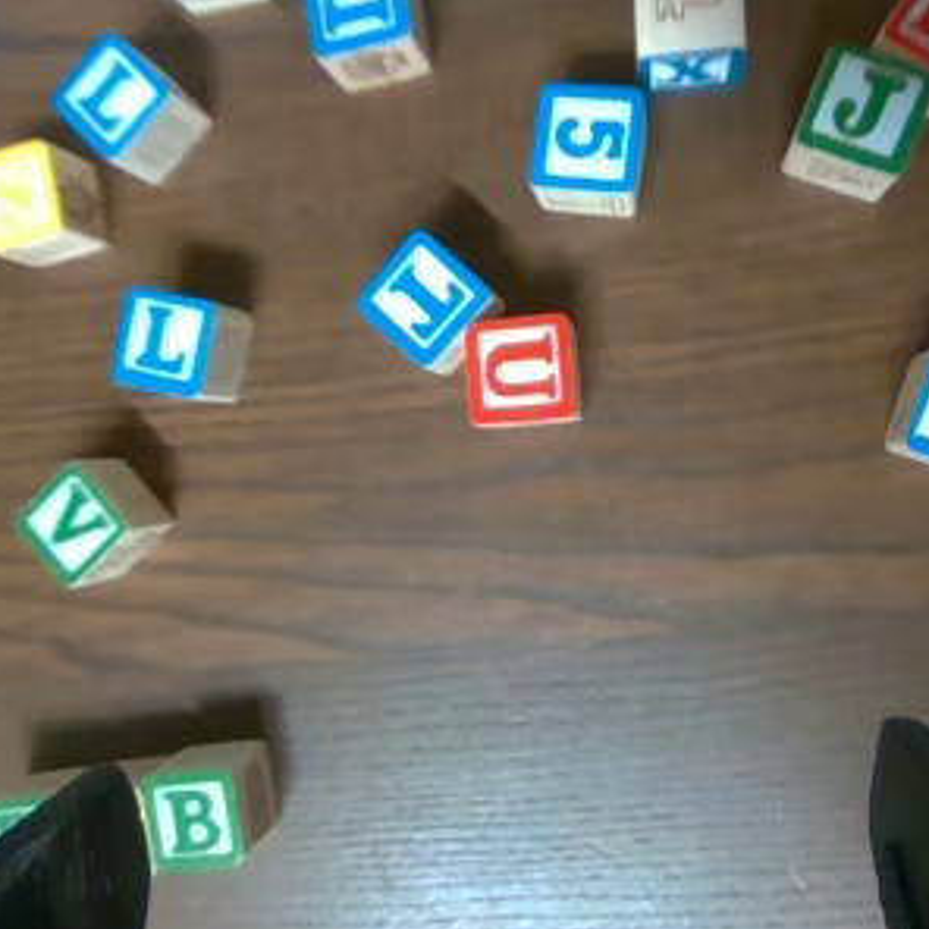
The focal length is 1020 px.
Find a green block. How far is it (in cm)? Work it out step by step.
Location: (864, 117)
Opposite edges: (814, 90), (921, 126)
Span in the image = sqrt((921 - 814)**2 + (126 - 90)**2) = 113 px
True span ~ 3.0 cm
Distance = focal length * true span / span in the image = 1020 * 3.0 / 113 = 27.1 cm
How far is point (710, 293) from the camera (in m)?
0.312
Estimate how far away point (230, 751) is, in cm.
32.8
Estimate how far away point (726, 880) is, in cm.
31.2
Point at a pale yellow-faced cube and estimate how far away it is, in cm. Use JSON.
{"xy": [32, 183], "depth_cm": 32.0}
